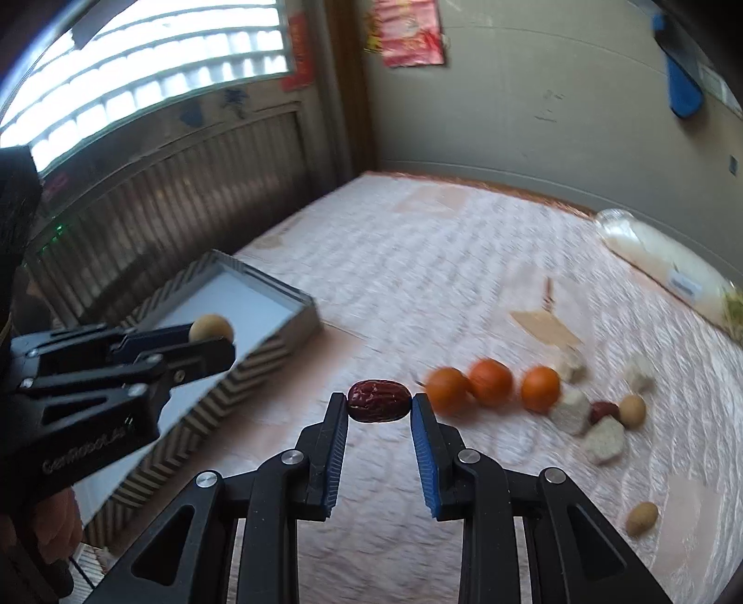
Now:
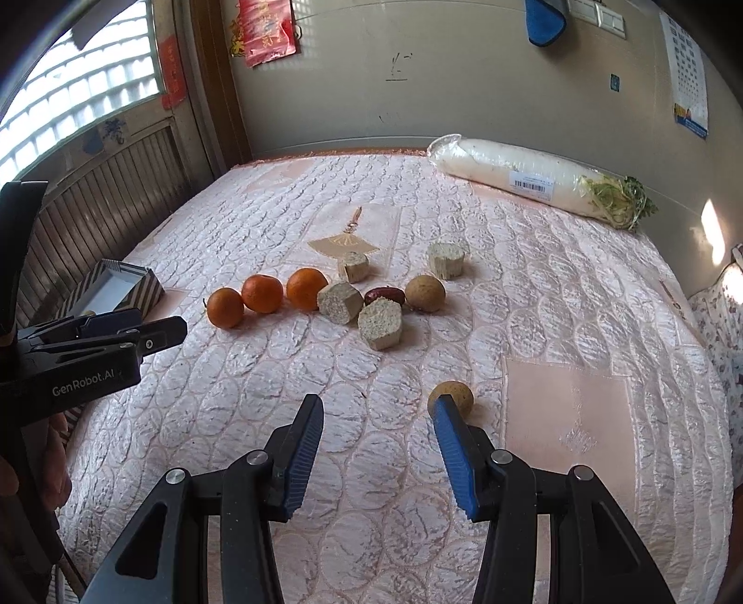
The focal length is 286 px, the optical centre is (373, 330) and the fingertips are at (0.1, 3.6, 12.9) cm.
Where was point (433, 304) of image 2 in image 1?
[637, 424]
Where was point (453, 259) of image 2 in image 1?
[650, 376]
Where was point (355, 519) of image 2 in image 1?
out of view
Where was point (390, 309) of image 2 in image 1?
[615, 429]
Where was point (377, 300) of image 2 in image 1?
[605, 418]
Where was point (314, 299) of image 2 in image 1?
[549, 404]
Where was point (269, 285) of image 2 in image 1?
[507, 379]
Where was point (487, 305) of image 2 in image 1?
[661, 424]
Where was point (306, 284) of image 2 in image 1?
[550, 389]
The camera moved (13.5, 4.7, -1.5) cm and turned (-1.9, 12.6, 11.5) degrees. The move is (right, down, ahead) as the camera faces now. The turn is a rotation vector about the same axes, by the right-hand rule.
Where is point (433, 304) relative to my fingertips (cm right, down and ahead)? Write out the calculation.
In image 1: (637, 424)
Lens distortion: too large to triangulate
Depth ≈ 19.6 cm
Right of the camera = (x - centre x) × depth / focal length = (433 - 373) × 19.6 / 286 = 4.1 cm
Down from the camera = (y - centre y) × depth / focal length = (304 - 330) × 19.6 / 286 = -1.8 cm
Offset = (right, down, depth) - fingertips = (4.1, -1.8, 19.6) - (0.1, 3.6, 12.9) = (4.0, -5.4, 6.7) cm
If I closed now, would that point be between the fingertips? no
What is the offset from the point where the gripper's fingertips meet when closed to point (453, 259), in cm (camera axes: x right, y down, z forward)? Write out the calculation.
In image 1: (650, 376)
Lens distortion: too large to triangulate
Depth ≈ 21.8 cm
Right of the camera ≈ 6.5 cm
Down from the camera ≈ -5.7 cm
Offset = (right, down, depth) - fingertips = (6.5, -5.7, 21.8) - (0.1, 3.6, 12.9) = (6.4, -9.3, 8.9) cm
If I closed now, would that point be between the fingertips? no
